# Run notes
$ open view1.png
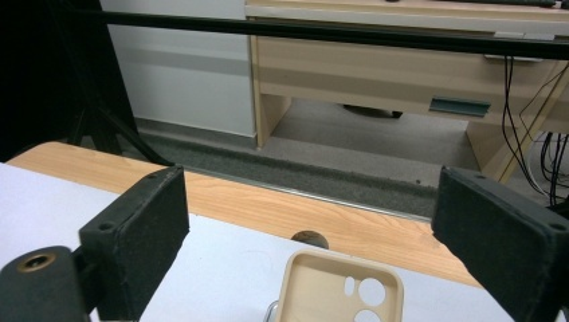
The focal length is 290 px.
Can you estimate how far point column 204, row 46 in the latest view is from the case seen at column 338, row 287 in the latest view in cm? 137.8 cm
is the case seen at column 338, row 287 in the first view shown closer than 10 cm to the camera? no
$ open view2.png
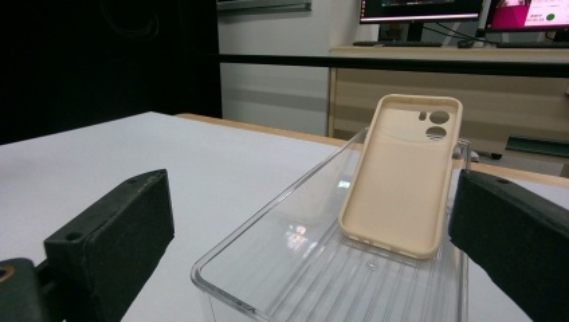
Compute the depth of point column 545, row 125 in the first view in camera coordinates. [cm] 112.0 cm
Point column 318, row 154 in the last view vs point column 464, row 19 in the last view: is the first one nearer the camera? yes
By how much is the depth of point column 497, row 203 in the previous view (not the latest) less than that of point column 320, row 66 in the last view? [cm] 110.7 cm
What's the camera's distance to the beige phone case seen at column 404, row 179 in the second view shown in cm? 26.0 cm
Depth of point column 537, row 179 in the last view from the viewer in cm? 39.1 cm
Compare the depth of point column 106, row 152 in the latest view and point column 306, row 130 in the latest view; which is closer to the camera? point column 106, row 152 in the latest view
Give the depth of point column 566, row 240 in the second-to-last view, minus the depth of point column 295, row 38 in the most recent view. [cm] -143.9 cm
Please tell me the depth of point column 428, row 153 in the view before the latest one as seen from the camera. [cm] 160.2 cm
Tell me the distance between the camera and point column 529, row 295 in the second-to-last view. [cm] 6.3 cm
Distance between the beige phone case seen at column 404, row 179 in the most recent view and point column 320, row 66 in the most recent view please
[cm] 100.1 cm
